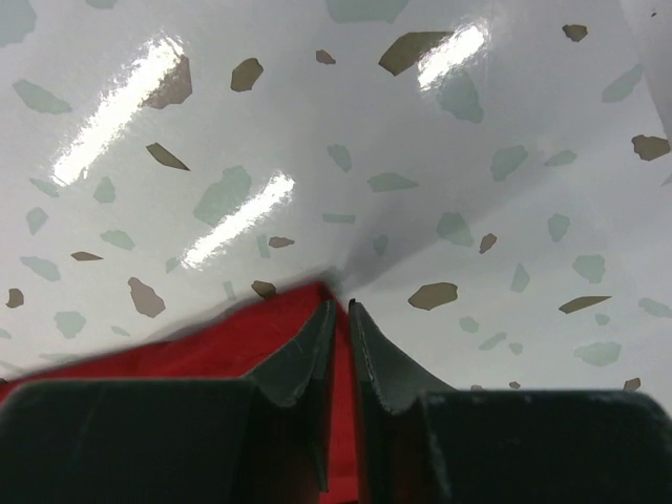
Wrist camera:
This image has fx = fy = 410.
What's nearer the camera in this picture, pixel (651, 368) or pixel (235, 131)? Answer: Pixel (235, 131).
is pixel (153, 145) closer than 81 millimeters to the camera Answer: No.
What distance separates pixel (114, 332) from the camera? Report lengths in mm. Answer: 178 millimeters.
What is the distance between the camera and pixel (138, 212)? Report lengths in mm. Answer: 135 millimeters.
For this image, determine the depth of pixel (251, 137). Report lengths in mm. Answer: 117 millimeters.
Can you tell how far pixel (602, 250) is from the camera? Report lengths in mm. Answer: 143 millimeters.
